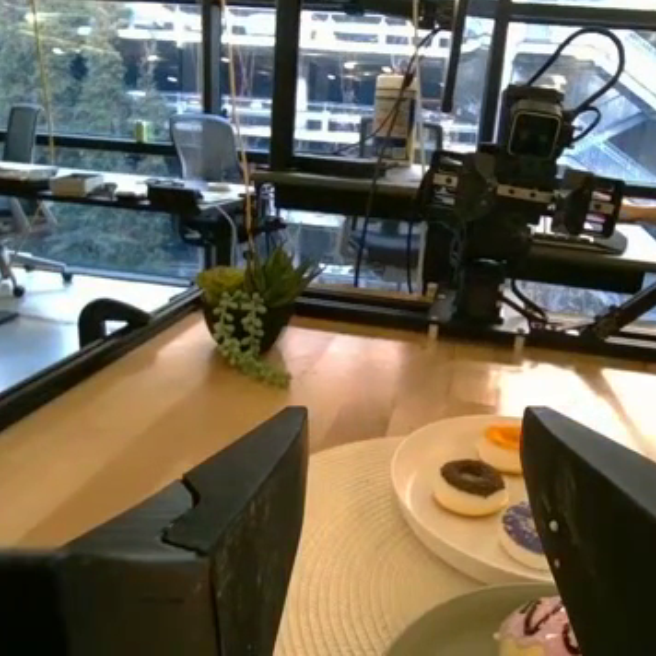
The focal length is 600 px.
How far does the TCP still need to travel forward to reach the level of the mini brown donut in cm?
about 25.5 centimeters

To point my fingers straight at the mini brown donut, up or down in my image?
down

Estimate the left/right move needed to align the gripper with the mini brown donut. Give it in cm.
6.3 centimeters to the right

